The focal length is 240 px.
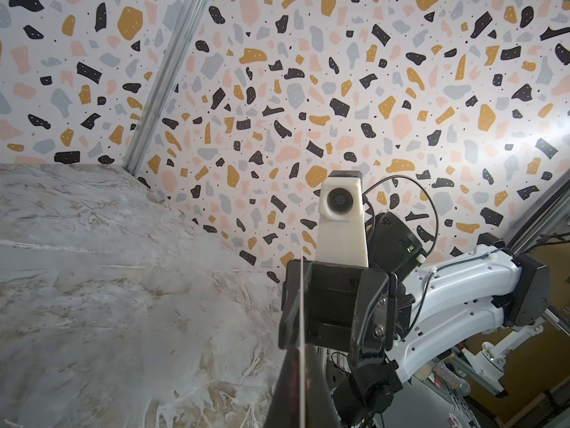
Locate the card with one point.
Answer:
(301,334)

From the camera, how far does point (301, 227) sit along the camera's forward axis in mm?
729

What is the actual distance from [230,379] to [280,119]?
58.2 centimetres

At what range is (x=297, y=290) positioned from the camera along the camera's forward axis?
0.170 m

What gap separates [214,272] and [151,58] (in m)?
0.525

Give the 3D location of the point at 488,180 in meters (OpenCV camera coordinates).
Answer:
(0.527, -0.080, 0.593)

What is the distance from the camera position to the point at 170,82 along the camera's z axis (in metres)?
0.705

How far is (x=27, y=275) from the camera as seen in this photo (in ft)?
1.130

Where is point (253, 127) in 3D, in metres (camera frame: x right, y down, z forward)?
(-0.088, -0.226, 0.704)

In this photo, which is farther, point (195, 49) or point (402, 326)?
point (195, 49)

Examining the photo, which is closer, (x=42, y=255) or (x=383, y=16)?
(x=42, y=255)

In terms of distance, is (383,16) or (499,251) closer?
(499,251)

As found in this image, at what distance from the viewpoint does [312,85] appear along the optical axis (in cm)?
65.4

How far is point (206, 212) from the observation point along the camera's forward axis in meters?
0.775

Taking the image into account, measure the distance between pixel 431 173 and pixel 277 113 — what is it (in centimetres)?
44.7

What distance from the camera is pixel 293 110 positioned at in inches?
26.58

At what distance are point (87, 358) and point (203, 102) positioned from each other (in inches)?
24.23

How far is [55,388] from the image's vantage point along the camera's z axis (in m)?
0.264
